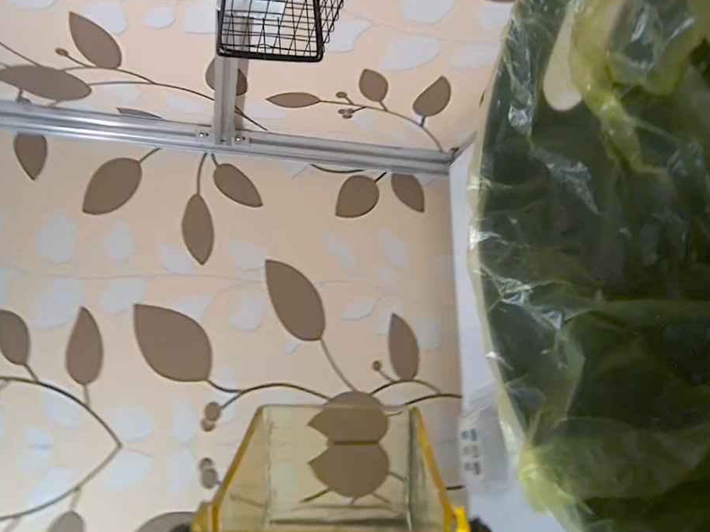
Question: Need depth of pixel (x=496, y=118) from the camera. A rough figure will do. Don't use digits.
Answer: Twenty-four centimetres.

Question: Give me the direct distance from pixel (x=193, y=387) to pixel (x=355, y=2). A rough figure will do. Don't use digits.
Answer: Fifty-eight centimetres.

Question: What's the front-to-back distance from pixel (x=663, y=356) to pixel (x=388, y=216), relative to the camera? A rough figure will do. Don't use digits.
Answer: Seventy-five centimetres.

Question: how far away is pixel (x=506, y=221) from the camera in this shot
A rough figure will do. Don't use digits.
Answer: Twenty-three centimetres.

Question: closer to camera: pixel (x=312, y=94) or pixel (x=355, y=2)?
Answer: Pixel (x=355, y=2).

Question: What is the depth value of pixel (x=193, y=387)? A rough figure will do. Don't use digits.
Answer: Eighty-three centimetres.

